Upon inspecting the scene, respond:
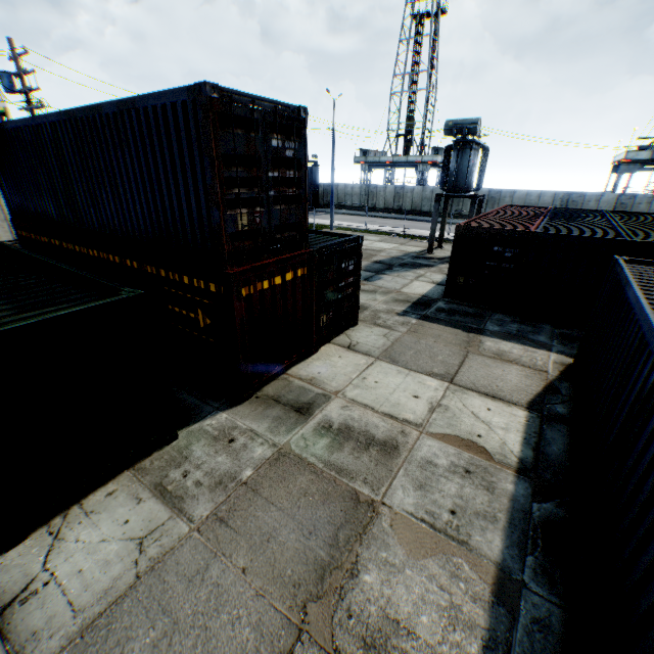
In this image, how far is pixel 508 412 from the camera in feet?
23.8

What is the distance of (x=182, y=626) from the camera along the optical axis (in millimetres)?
3762

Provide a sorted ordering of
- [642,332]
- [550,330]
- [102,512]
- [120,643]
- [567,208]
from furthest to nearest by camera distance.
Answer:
[567,208] > [550,330] > [102,512] > [642,332] > [120,643]

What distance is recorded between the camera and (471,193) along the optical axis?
2019cm

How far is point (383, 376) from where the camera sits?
8.45m

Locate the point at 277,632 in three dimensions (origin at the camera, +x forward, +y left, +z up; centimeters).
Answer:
(373, 57, -348)

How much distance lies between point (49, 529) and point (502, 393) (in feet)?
29.2

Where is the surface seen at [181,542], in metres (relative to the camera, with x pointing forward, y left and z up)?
(4.62, 2.06, -3.04)

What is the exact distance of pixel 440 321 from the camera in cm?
1168

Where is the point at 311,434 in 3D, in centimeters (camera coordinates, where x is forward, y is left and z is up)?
(654, 32, -216)

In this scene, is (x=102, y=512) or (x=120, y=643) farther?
(x=102, y=512)

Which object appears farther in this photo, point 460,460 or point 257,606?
point 460,460

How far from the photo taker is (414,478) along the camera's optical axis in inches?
222

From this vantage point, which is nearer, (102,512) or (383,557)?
(383,557)

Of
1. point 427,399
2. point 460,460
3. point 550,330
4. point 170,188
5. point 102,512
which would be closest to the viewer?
point 102,512

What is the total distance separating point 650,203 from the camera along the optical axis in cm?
2909

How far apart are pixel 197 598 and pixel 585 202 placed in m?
41.2

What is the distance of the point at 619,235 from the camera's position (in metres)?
11.2

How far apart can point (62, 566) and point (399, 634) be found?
4359 millimetres

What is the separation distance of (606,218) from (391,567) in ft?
62.3

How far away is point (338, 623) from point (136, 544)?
2941mm

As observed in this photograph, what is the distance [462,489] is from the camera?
215 inches

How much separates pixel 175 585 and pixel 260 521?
1.24 metres
